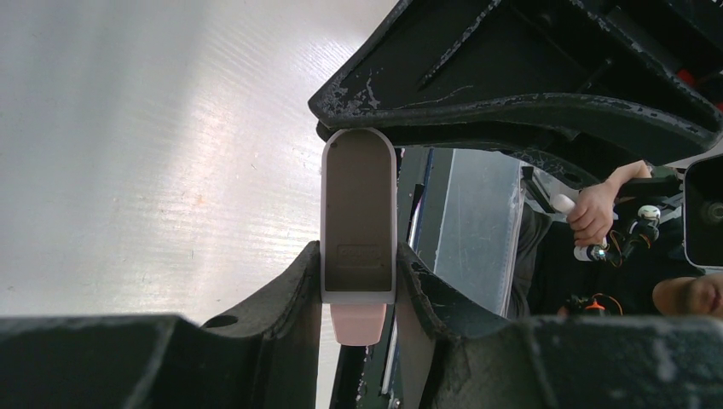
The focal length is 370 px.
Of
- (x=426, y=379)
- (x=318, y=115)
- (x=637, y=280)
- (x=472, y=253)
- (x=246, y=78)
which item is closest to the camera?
(x=426, y=379)

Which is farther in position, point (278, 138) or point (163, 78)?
point (278, 138)

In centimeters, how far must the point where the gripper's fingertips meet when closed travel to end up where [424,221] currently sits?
28.7

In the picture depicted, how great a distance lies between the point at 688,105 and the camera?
10.4cm

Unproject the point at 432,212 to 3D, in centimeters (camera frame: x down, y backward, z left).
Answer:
(0.6, -44.3, -8.2)

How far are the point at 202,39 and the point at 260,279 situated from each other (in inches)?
5.79

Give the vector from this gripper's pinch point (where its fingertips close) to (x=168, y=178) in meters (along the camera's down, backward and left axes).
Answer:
(-0.032, -0.038, 0.098)

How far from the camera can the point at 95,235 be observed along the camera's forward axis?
0.16m

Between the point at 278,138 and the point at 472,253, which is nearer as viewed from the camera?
the point at 278,138

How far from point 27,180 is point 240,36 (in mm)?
129

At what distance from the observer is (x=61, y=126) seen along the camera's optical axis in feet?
0.49

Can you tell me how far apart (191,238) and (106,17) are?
0.11 m

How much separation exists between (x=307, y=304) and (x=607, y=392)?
0.07 m

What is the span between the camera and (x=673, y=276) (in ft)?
2.92

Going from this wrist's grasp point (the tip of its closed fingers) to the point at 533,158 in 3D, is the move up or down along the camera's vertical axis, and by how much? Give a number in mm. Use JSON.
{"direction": "up", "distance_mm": 38}

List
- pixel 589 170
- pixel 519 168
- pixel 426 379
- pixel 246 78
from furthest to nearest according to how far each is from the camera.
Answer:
pixel 519 168
pixel 246 78
pixel 589 170
pixel 426 379

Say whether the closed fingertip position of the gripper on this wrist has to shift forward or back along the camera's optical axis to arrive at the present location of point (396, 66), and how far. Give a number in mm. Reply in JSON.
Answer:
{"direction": "back", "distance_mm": 28}

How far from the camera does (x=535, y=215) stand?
99.5 cm

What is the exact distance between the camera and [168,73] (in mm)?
183

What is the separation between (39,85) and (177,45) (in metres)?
0.06

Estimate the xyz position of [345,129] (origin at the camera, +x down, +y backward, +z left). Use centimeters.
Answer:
(-2.9, -13.7, 0.7)

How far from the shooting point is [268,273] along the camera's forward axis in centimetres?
24.8

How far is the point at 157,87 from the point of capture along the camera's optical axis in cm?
17.9

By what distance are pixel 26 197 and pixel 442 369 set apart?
0.17 meters

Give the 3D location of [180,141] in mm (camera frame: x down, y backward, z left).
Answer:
(-35, -191, 96)

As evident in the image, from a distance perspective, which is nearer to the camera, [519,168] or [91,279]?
[91,279]

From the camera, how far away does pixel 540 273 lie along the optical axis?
1046 millimetres
